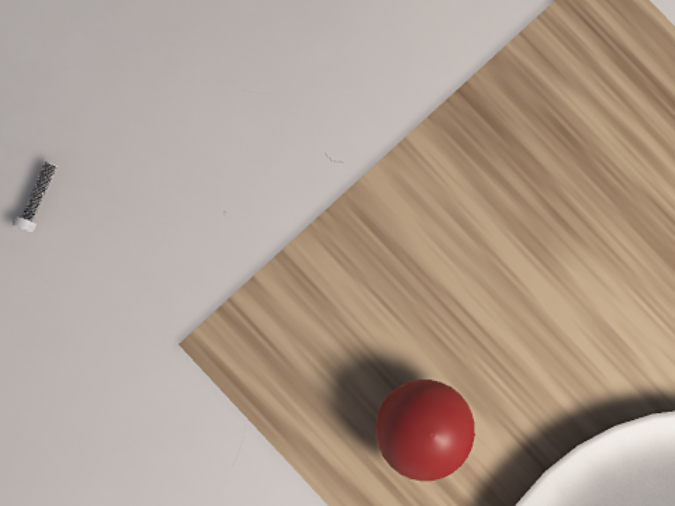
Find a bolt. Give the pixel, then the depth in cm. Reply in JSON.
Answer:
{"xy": [35, 198], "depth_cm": 35.3}

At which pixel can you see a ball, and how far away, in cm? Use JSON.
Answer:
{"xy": [425, 430], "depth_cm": 30.9}

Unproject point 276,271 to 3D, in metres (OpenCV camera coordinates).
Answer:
(-0.028, 0.009, 0.358)

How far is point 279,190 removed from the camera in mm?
364

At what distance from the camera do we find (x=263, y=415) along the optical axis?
35.0cm

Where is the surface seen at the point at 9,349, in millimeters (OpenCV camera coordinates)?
(-146, 43, 352)

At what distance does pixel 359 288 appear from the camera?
35.8cm

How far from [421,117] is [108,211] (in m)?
0.153

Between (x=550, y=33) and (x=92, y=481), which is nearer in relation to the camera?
(x=92, y=481)

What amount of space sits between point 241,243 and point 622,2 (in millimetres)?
223

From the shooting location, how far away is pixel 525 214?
36.4cm

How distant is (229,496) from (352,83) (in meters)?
0.200

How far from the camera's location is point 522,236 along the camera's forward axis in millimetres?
363

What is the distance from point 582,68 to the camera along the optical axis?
374 millimetres

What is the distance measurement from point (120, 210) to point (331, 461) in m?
0.150

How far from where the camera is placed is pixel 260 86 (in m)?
0.369

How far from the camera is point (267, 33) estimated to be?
0.372m
